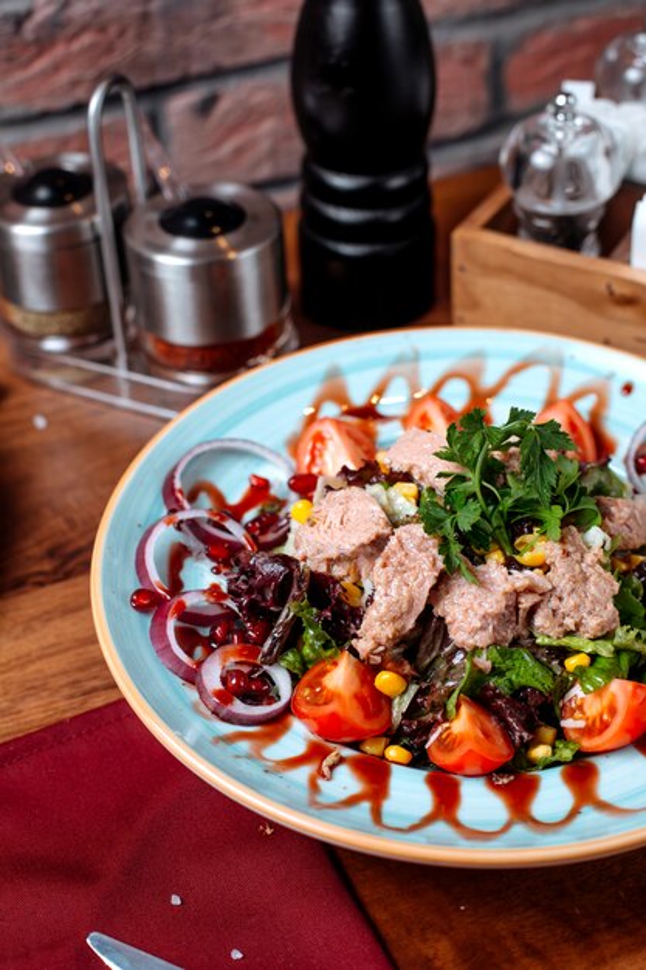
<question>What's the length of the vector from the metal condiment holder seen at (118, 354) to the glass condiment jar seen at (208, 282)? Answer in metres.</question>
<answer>Around 0.089 metres</answer>
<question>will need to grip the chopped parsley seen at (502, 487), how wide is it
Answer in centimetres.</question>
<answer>Around 7.3 centimetres</answer>
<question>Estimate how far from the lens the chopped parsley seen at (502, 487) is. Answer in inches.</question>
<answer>Around 31.7 inches</answer>
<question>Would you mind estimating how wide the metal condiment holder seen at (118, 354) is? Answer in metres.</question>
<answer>Around 0.182 metres</answer>
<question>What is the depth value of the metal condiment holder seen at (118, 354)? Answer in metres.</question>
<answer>Around 1.006 metres</answer>
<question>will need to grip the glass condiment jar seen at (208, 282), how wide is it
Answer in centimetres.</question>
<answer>Around 8.1 centimetres</answer>
